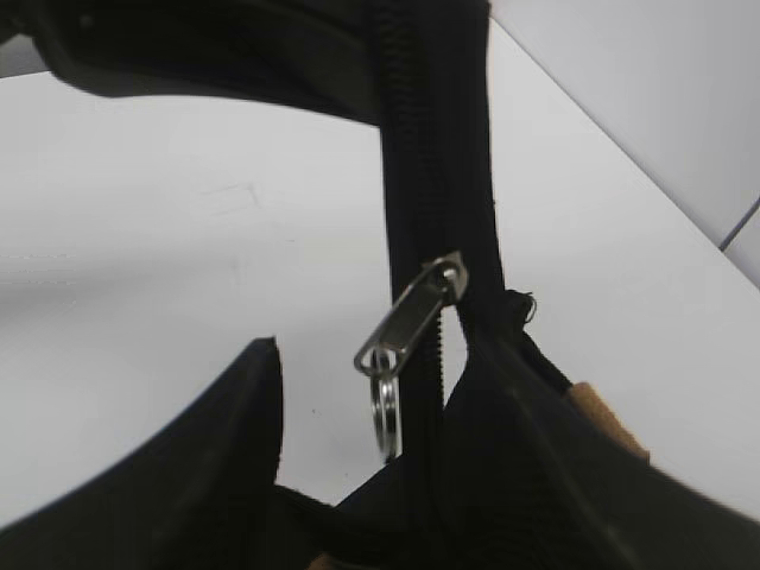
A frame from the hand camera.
range to the bag @ (505, 480) from gripper tips: 3.5 centimeters
